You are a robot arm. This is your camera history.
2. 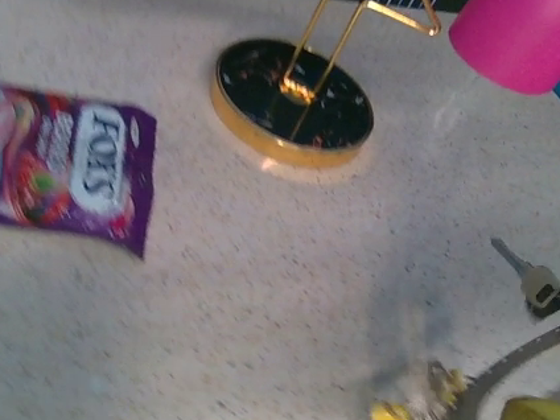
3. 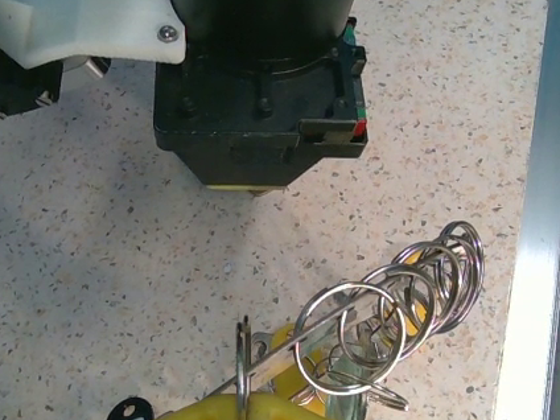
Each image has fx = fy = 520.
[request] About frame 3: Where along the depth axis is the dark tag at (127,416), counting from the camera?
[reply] The camera's distance to the dark tag at (127,416) comes out to 21.5 cm.
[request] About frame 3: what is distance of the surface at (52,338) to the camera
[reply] Looking through the camera, the surface at (52,338) is about 23.6 cm away.
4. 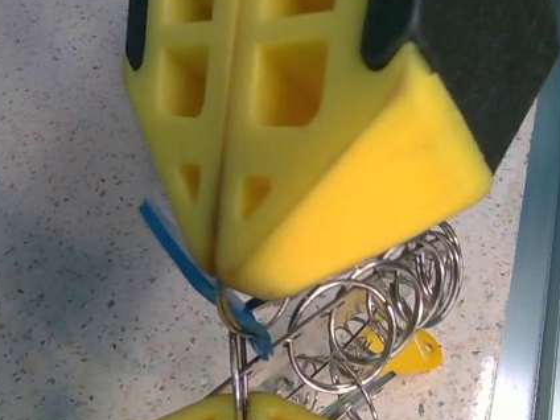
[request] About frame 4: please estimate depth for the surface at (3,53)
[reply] The z-distance from the camera to the surface at (3,53) is 35.4 cm.
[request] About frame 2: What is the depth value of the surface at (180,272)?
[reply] From the look of it, the surface at (180,272) is 33.9 cm from the camera.
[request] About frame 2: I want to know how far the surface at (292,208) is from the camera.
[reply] The surface at (292,208) is at a depth of 41.4 cm.
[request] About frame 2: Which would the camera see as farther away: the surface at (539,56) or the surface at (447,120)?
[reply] Looking at the surface at (539,56) and the surface at (447,120), the one further back is the surface at (447,120).
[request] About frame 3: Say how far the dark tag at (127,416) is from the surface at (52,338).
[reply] The distance from the dark tag at (127,416) to the surface at (52,338) is 5.6 cm.
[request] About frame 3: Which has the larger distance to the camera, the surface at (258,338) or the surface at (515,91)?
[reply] Between the surface at (258,338) and the surface at (515,91), the more distant from the lens is the surface at (515,91).
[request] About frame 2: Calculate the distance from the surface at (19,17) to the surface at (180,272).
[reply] The surface at (19,17) and the surface at (180,272) sit about 28.2 cm from each other.
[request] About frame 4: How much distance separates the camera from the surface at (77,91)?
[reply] Looking through the camera, the surface at (77,91) is about 33.7 cm away.
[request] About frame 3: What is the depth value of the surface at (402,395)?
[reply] The camera sees the surface at (402,395) at a depth of 21.9 cm.
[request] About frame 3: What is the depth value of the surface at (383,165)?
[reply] The surface at (383,165) sits 26.9 cm from the camera.
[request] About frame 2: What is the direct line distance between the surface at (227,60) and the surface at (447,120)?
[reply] A straight line from the surface at (227,60) to the surface at (447,120) would be 25.5 cm long.
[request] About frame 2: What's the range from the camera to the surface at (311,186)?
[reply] The camera sees the surface at (311,186) at a depth of 43.6 cm.
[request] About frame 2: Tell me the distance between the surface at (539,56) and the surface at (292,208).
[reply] The estimated distance from the surface at (292,208) to the surface at (539,56) is 19.4 cm.
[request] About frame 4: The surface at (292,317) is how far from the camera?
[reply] The distance from the camera to the surface at (292,317) is 23.5 cm.
